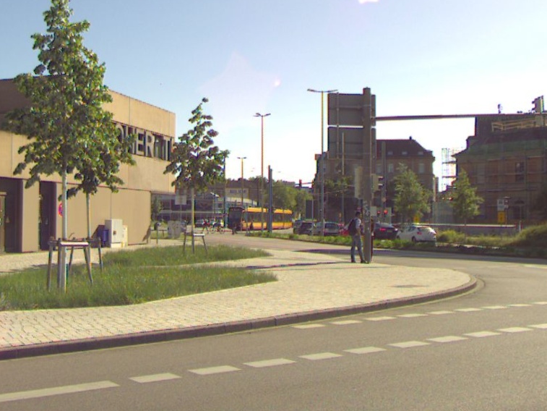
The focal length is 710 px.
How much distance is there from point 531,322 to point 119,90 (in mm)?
28776

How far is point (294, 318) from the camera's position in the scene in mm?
10487

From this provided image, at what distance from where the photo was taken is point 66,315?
9724mm

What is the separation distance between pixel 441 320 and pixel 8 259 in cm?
1565

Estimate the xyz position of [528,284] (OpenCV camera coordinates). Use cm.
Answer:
(537, 163, 1664)

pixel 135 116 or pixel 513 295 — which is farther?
pixel 135 116

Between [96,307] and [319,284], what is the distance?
5.70 m

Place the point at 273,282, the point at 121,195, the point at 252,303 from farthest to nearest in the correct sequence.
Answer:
the point at 121,195 → the point at 273,282 → the point at 252,303

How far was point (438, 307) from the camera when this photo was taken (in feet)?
38.4

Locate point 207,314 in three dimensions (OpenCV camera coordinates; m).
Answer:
(-0.93, 1.44, 9.80)

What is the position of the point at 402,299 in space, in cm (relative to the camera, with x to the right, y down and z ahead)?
(218, 158, 1306)

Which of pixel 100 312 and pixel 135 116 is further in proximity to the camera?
pixel 135 116

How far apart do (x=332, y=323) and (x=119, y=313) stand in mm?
2915

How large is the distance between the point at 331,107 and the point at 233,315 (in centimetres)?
1830

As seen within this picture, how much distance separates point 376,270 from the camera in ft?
64.3

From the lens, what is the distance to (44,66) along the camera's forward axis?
12765 mm

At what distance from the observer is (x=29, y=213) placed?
2769cm

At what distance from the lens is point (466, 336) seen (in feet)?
29.6

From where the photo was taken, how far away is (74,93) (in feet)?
43.7

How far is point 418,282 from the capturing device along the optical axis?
15.6 m

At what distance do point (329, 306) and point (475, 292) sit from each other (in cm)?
418

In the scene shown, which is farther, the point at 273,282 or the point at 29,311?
the point at 273,282

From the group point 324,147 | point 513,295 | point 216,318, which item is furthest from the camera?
point 324,147
